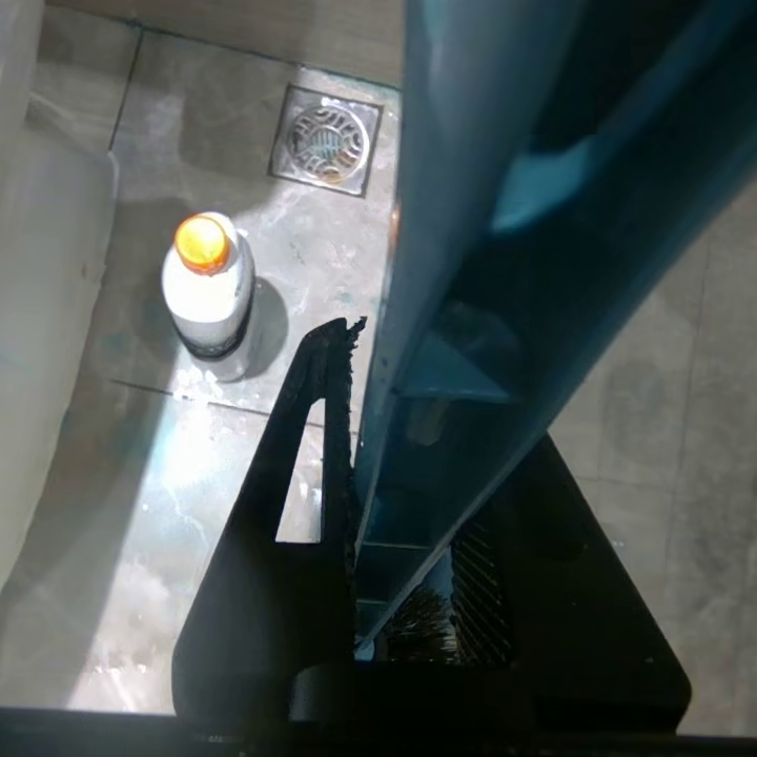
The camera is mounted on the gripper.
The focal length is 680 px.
the single metal floor drain located at (325, 140) width estimate (centimeters): 10.4
the single metal floor drain located at (325, 140) depth value (centimeters): 72.8
